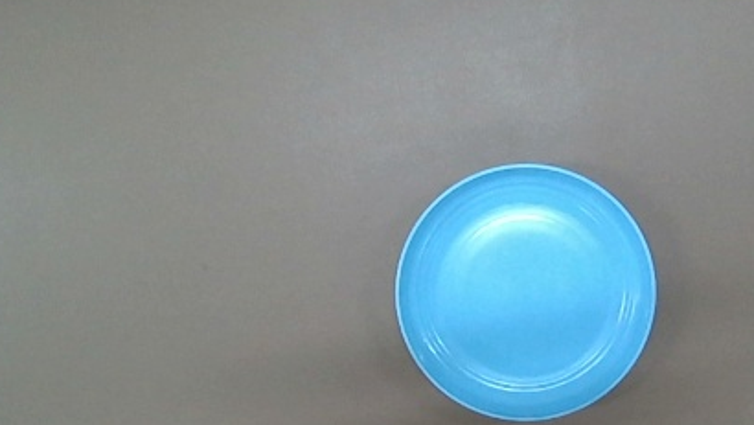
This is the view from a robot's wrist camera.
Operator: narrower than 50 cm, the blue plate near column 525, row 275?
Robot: yes
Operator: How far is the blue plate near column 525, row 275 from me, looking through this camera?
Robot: 0.560 m
